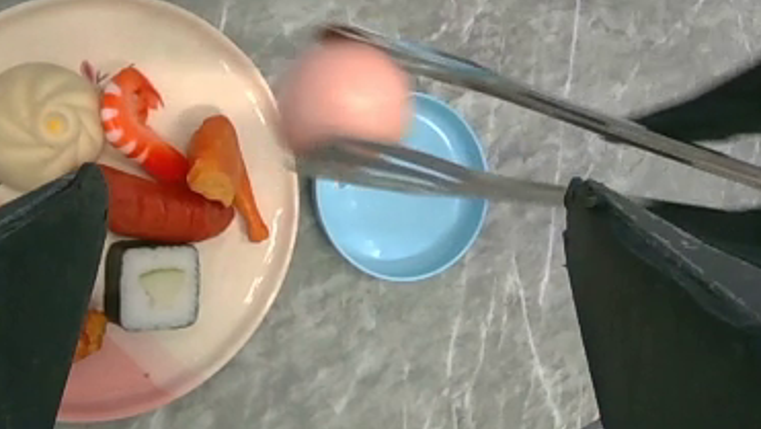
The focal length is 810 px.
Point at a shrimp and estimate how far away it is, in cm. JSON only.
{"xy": [128, 93], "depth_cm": 38.4}
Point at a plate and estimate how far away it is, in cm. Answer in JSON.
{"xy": [105, 29], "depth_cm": 40.5}
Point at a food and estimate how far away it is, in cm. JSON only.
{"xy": [35, 128], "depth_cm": 34.8}
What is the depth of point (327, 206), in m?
0.48
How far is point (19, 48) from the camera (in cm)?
38.0
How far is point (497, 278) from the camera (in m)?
0.56
